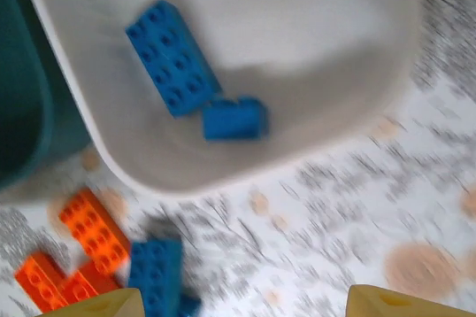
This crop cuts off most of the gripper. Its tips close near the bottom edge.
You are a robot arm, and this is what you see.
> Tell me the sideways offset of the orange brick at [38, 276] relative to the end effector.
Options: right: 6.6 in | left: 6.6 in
left: 6.6 in
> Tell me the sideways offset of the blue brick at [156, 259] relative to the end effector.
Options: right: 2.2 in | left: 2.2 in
left: 2.2 in
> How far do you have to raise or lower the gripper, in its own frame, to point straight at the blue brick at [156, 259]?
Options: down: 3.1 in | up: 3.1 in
down: 3.1 in
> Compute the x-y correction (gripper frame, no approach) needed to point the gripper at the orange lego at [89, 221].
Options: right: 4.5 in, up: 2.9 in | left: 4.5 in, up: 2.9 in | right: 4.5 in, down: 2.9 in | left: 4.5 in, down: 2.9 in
left: 4.5 in, down: 2.9 in
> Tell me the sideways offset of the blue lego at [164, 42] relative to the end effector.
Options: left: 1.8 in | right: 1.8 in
left: 1.8 in
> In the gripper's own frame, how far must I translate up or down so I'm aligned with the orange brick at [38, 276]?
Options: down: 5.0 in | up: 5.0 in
down: 5.0 in
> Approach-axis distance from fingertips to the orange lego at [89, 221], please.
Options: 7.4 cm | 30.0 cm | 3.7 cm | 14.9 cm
14.9 cm
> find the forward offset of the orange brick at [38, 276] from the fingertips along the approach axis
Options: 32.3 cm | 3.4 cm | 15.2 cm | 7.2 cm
15.2 cm
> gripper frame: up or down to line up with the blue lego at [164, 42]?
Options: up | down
up
